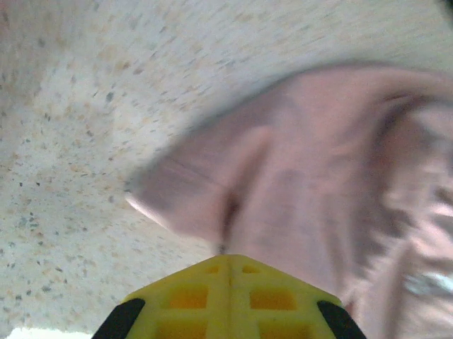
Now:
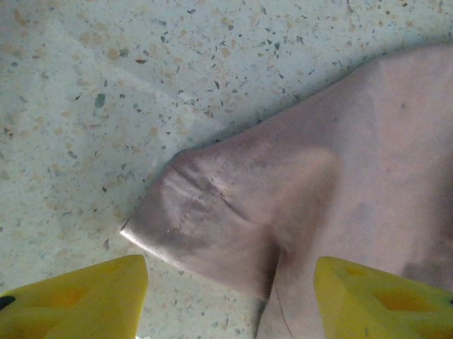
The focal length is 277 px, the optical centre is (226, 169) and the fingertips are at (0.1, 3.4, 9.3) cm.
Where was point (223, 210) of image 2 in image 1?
[200, 180]
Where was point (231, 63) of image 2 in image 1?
[200, 73]
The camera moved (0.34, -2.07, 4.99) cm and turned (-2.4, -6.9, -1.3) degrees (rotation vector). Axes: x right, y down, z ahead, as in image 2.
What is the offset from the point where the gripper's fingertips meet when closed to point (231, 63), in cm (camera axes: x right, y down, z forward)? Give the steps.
Match in image 1: (200, 73)
Lens distortion: small
Corrected for the turn = (200, 73) rotated by (2.4, 6.9, 1.3) degrees = (236, 60)
Shift in x = 236 − 231 = 5 px, too small to triangulate
Depth by eye ≈ 11.6 cm
Right of the camera = (x − centre x) × depth / focal length = (231 − 226) × 11.6 / 277 = 0.2 cm
Down from the camera = (y − centre y) × depth / focal length = (63 − 169) × 11.6 / 277 = -4.4 cm
From the fingertips = (right, down, depth) − fingertips = (0.2, -4.4, 11.6) − (0.1, 3.4, 9.3) = (0.1, -7.8, 2.3) cm
Between the fingers? no
